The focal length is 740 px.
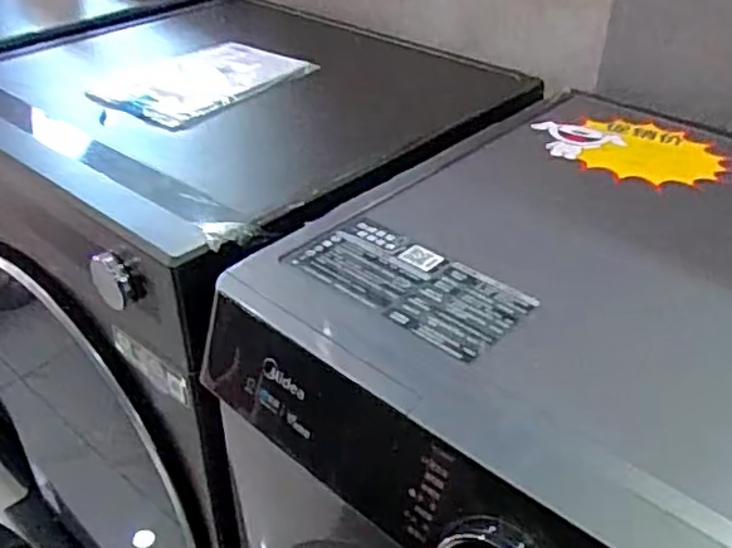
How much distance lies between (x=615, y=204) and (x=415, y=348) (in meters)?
0.29

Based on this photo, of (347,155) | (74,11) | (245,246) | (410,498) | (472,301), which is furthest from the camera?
(74,11)

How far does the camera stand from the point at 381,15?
4.204 feet

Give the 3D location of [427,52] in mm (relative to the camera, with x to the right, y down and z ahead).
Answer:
(88, -321, 1078)

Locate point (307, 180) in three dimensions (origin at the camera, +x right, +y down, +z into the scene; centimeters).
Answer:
(-5.6, -9.0, 71.8)

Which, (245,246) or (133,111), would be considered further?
(133,111)

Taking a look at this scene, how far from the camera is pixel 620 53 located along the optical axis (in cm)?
93.1

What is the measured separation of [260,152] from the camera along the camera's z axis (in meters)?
0.76

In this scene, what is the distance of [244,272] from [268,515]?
0.778 feet

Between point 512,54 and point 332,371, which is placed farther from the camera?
point 512,54

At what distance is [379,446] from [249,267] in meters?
0.19

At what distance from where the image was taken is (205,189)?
697 millimetres

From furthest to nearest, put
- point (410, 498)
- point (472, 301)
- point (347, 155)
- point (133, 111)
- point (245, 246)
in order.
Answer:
point (133, 111) → point (347, 155) → point (245, 246) → point (472, 301) → point (410, 498)

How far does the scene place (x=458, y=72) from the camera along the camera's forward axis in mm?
1039

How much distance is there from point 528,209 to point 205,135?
1.141 feet

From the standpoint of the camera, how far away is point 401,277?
0.59 m

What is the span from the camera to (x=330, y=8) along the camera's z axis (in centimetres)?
137.6

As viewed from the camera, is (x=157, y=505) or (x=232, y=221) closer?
(x=232, y=221)

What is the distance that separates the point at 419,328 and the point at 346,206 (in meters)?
0.18

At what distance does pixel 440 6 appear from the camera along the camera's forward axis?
1.14 metres

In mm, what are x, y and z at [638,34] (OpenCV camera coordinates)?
(330, -290, 902)

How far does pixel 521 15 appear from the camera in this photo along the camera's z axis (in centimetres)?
99.4

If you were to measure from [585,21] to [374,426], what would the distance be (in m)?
0.67
